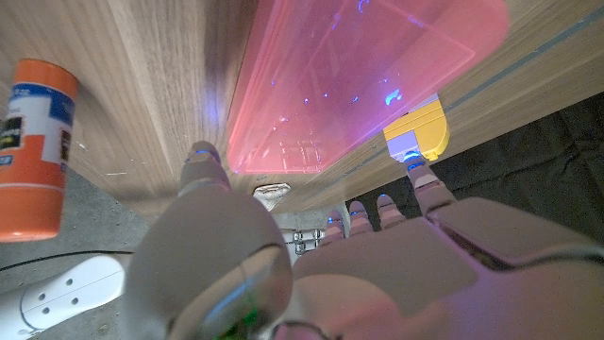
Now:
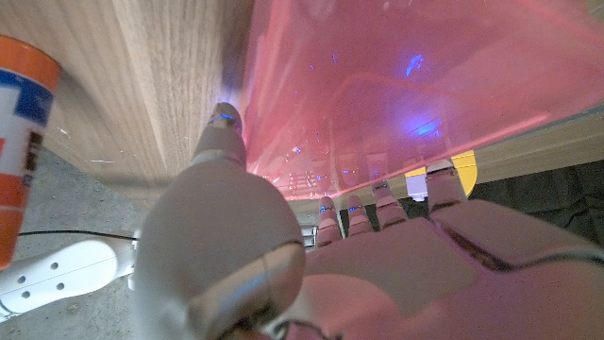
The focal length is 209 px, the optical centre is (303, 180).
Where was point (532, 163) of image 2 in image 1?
[514, 115]
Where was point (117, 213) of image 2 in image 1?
[133, 234]
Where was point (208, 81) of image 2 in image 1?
[195, 75]
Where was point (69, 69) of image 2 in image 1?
[84, 81]
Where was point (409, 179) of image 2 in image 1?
[389, 142]
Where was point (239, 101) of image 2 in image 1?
[224, 88]
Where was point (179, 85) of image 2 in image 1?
[172, 82]
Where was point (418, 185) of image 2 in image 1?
[398, 145]
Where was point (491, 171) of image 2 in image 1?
[477, 130]
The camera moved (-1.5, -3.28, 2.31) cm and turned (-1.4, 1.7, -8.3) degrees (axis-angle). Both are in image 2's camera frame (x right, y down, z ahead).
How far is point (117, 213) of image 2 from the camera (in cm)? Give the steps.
In image 1: (133, 234)
Lens distortion: small
With the camera's turn undone = (133, 234) rotated by (1.4, -1.7, 8.3) degrees = (117, 204)
Parallax in y = 204 - 213 = -9 px, too small to triangulate
Depth ≈ 68.3 cm
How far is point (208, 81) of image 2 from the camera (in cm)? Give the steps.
In image 1: (195, 75)
Lens distortion: small, but non-square pixels can throw off triangulation
Depth ≈ 13.9 cm
